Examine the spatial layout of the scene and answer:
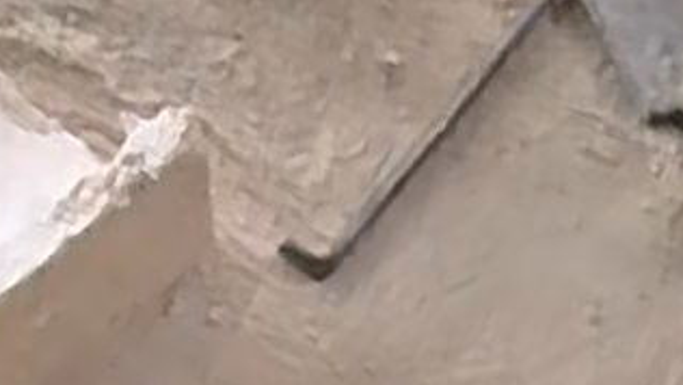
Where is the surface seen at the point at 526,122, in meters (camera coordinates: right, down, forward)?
(0.096, -0.037, 0.769)

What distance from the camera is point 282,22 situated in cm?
80.3

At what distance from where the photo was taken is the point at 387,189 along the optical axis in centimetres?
74.6

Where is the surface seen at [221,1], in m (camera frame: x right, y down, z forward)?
(-0.067, -0.106, 0.811)

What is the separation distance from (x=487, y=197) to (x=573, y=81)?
9.2 cm

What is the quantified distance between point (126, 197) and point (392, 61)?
21.4cm

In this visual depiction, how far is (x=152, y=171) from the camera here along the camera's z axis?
634 mm

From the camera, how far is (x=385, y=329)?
2.316 feet

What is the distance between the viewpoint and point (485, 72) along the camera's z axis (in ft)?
2.577

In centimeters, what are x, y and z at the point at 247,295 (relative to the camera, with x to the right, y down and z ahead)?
(-4.6, 5.0, 71.0)

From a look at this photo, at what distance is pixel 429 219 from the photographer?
2.417 ft

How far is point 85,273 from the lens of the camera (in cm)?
63.5

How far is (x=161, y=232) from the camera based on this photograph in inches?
26.53

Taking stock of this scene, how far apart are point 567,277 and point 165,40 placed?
25.1 centimetres

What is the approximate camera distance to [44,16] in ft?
2.638
